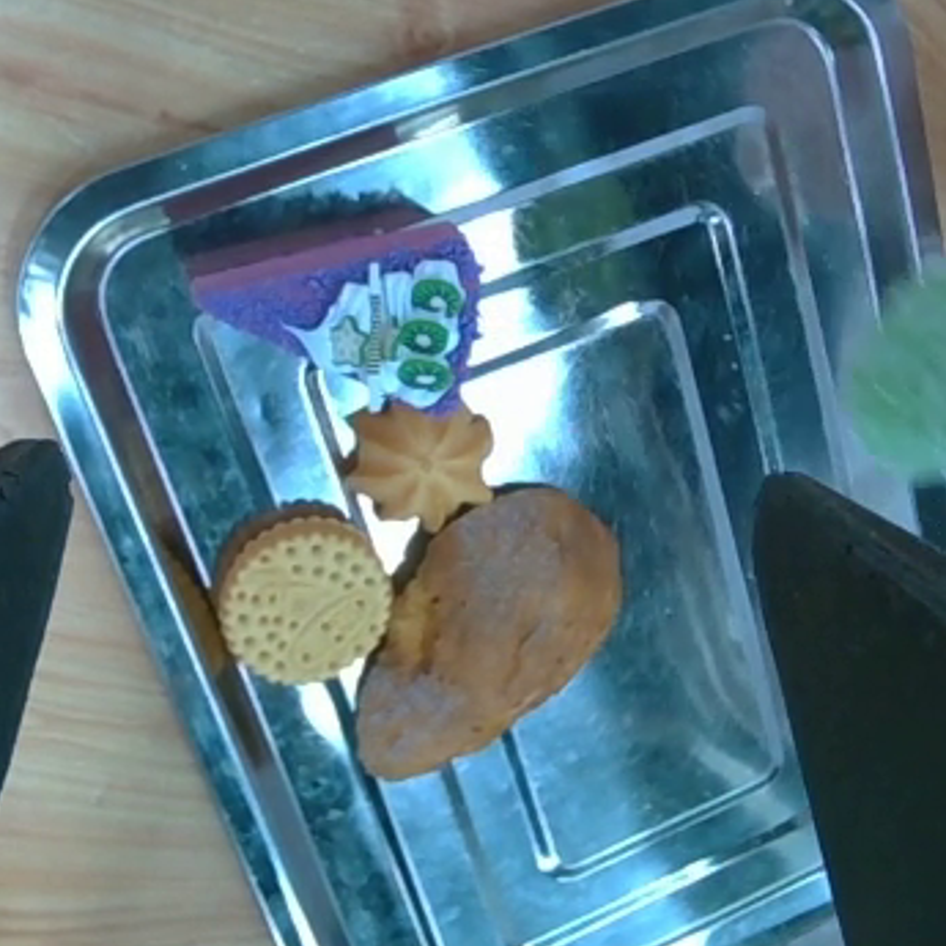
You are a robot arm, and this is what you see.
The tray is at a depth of 0.336 meters.
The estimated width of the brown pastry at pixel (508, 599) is 0.054 meters.
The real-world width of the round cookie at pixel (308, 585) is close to 0.049 meters.
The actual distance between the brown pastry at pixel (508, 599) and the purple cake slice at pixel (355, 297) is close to 0.101 meters.
